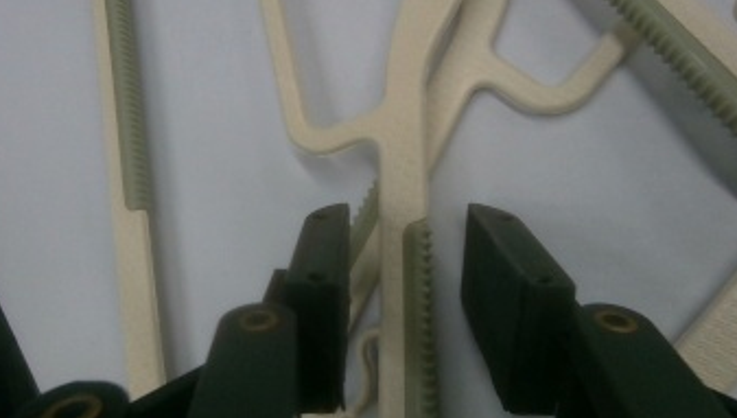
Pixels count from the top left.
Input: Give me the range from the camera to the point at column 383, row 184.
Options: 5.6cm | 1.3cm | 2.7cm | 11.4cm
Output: 11.4cm
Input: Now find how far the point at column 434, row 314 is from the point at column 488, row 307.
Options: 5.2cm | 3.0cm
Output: 3.0cm
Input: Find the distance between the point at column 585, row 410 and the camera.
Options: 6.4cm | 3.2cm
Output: 6.4cm
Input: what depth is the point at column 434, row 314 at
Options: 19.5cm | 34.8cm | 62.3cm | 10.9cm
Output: 10.9cm
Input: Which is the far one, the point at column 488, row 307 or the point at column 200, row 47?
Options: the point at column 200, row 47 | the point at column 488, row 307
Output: the point at column 200, row 47
